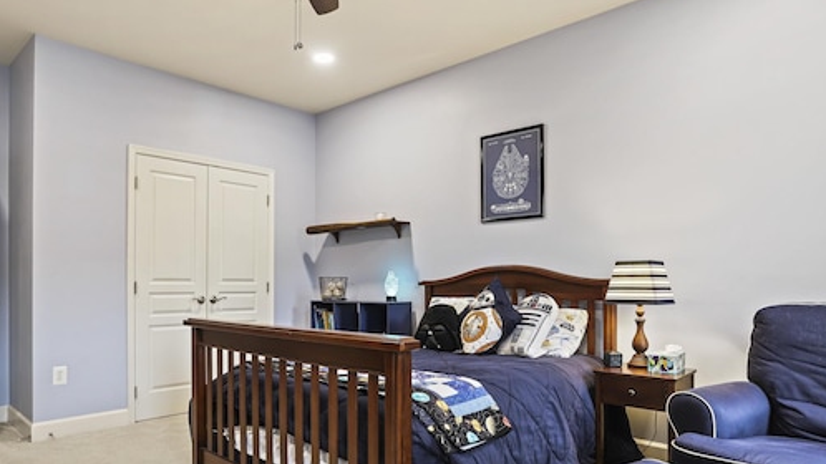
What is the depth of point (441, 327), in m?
3.562
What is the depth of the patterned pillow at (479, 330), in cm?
327.9
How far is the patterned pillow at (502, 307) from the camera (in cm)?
342.2
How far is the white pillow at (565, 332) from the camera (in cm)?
329.5
